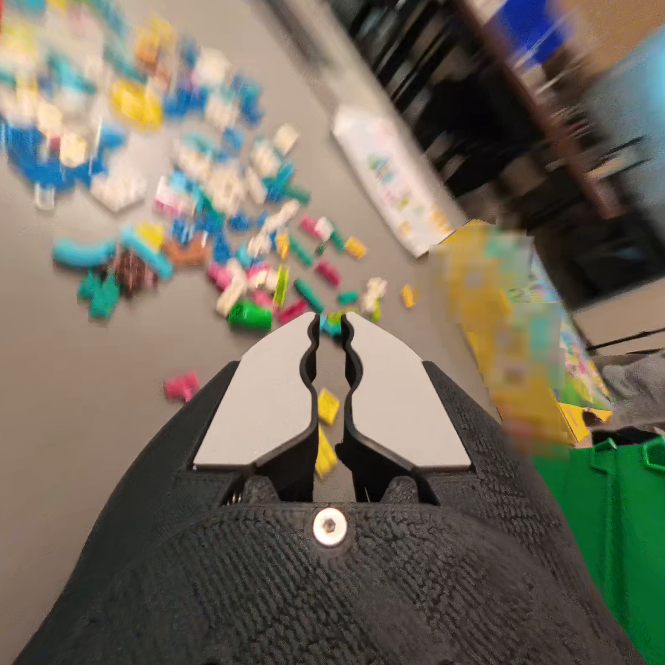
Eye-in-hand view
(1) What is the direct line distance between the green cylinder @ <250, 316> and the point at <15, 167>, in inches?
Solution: 5.6 inches
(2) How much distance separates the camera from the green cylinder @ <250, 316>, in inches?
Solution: 7.0 inches
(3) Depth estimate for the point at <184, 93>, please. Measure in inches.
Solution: 8.9 inches
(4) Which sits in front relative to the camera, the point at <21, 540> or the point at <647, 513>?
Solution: The point at <21, 540>
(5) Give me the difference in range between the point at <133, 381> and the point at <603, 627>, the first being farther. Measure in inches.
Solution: 4.0 inches
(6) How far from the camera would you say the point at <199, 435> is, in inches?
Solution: 2.7 inches
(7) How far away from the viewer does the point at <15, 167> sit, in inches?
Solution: 5.8 inches
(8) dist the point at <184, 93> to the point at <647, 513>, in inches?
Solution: 16.4 inches
